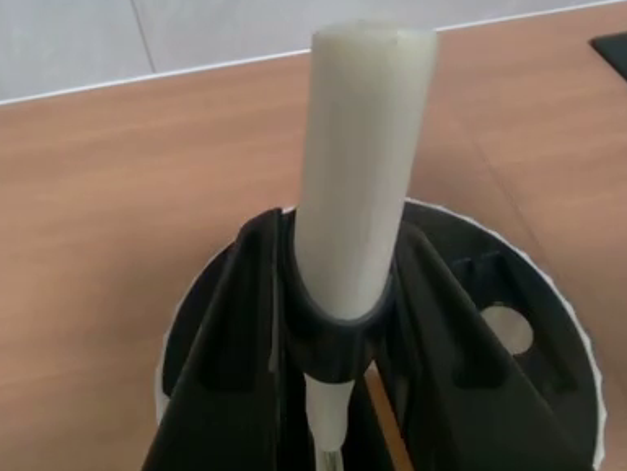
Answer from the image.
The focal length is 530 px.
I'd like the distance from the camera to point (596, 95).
around 20.4 inches
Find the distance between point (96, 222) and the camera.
around 19.2 inches
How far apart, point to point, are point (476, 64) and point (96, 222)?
around 16.3 inches
